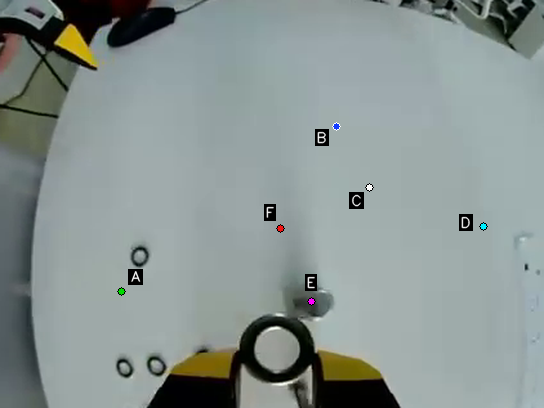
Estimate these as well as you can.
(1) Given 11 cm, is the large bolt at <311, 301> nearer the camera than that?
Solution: no
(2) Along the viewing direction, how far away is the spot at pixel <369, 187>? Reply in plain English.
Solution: That's 24.4 cm.
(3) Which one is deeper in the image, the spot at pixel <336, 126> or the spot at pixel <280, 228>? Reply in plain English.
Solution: I'd go with the spot at pixel <336, 126>.
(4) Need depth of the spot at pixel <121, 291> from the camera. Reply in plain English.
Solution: Somewhere near 20.7 cm.
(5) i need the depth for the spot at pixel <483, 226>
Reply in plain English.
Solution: Estimated at 23.5 cm.
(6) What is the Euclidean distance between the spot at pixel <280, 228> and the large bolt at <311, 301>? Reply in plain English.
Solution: ~9.0 cm
